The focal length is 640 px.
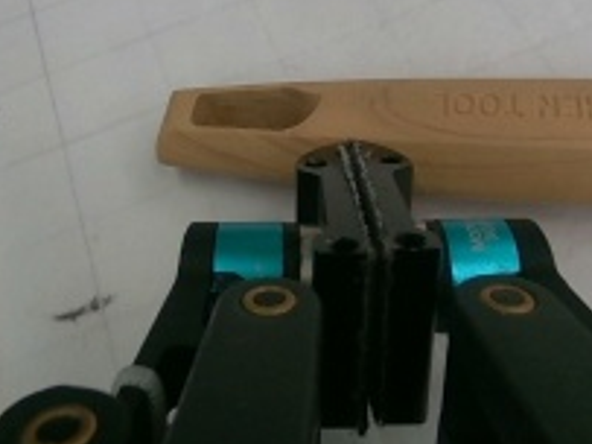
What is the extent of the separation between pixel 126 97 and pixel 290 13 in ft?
0.131

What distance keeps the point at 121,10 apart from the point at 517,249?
0.106 metres

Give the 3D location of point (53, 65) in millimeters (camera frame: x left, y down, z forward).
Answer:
(54, -35, 137)

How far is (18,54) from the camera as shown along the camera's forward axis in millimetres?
140

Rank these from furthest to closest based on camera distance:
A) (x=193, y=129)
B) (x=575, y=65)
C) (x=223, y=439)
1. (x=575, y=65)
2. (x=193, y=129)
3. (x=223, y=439)

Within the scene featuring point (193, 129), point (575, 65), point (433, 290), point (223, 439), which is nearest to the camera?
point (223, 439)

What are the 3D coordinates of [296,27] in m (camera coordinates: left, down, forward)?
(0.000, -0.042, 0.134)

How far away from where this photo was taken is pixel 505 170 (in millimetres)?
97

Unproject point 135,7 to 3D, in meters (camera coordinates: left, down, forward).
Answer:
(0.037, -0.049, 0.142)

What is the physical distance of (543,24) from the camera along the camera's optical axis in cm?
12.7

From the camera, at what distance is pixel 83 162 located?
0.415 ft

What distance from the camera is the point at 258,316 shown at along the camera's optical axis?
0.218 ft

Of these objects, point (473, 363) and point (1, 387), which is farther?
point (1, 387)

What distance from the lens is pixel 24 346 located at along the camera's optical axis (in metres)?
0.112

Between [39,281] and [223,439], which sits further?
[39,281]

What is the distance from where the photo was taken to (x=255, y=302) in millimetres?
70

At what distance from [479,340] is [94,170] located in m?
0.088

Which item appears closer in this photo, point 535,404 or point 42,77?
point 535,404

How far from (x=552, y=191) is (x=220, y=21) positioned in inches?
3.07

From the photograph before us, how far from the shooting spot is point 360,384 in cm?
8.0

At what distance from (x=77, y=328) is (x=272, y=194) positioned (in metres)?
0.043

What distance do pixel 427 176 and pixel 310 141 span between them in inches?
0.72

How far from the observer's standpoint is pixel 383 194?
83 millimetres
